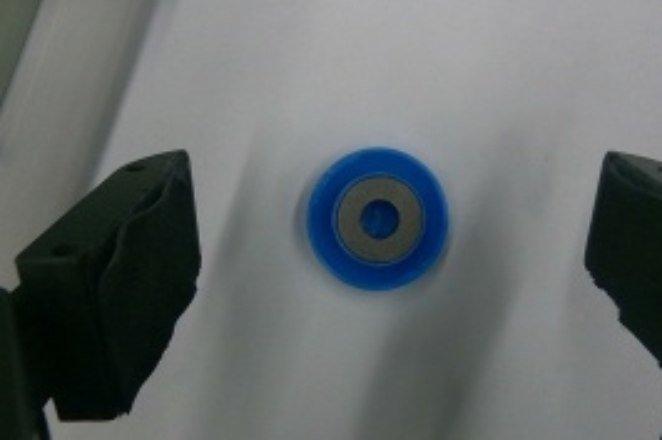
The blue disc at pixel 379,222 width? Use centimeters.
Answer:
I'd estimate 2.9 cm.
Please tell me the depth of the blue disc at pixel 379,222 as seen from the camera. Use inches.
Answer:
4.4 in, roughly.
